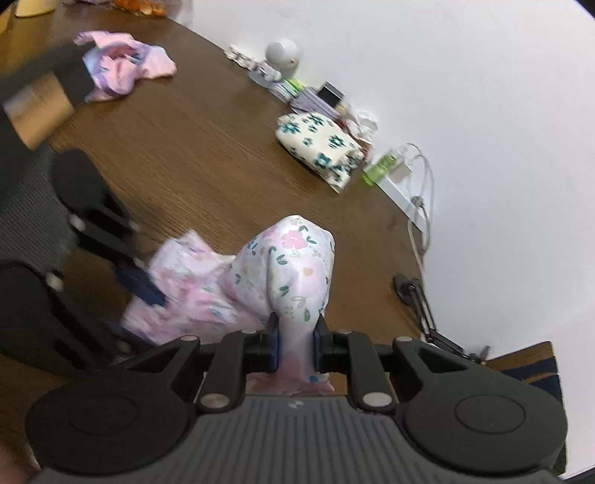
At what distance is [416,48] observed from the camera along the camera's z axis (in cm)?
45.6

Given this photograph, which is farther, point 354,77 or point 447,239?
point 447,239

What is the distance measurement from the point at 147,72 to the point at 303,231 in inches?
16.70

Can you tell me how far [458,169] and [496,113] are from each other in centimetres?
18.0

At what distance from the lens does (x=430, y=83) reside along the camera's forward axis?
19.49 inches

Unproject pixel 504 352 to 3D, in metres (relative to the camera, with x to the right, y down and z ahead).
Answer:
(0.815, 0.389, 0.834)

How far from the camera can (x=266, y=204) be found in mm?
361

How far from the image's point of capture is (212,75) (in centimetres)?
47.3

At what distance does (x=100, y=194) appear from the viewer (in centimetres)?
14.0

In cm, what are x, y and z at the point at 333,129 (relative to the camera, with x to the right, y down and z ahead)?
(6.3, -22.9, 47.2)

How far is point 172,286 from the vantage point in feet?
0.70

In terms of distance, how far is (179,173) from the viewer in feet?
0.97

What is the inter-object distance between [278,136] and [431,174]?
0.40 m

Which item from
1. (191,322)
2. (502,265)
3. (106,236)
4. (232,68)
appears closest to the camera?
(106,236)

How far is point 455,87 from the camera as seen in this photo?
0.47 metres

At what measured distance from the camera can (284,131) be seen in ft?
1.44

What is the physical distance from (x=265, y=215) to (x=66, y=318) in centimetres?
27.0

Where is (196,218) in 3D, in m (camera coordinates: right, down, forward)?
(-0.109, -0.039, 0.282)

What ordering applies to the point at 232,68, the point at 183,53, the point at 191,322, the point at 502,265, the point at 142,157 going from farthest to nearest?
the point at 502,265 → the point at 232,68 → the point at 183,53 → the point at 142,157 → the point at 191,322

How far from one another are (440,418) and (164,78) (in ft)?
1.78

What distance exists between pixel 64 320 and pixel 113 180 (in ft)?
0.63

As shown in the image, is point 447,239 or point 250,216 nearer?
point 250,216

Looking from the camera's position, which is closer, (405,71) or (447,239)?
(405,71)
